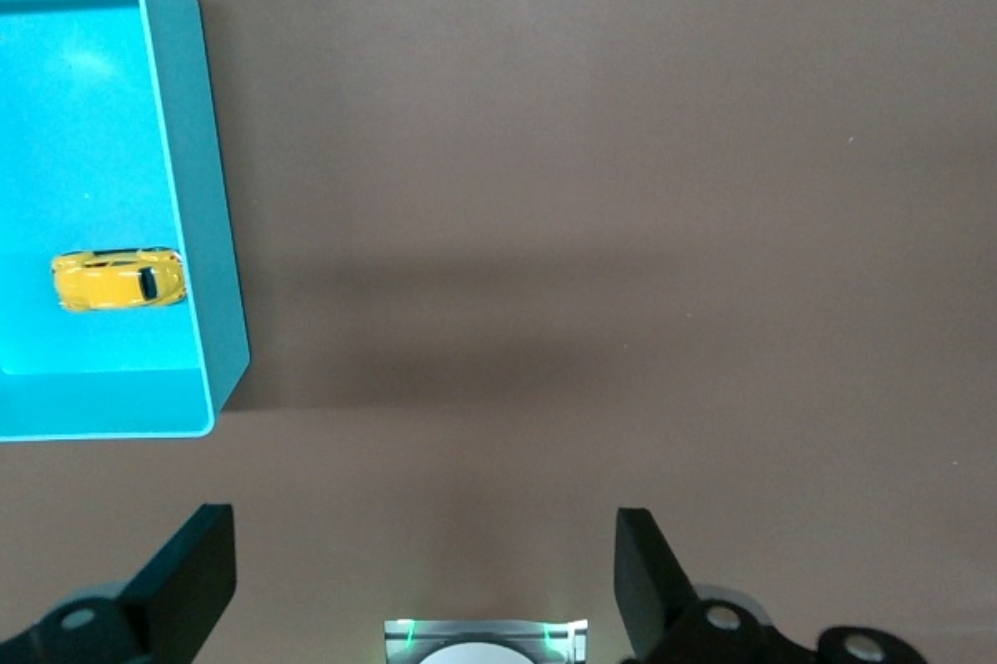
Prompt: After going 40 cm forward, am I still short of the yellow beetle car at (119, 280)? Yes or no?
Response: No.

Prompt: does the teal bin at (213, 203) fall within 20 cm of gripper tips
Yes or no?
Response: No.

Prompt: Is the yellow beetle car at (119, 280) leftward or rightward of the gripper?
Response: Left.

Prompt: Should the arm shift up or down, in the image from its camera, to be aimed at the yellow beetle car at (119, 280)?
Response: Up.

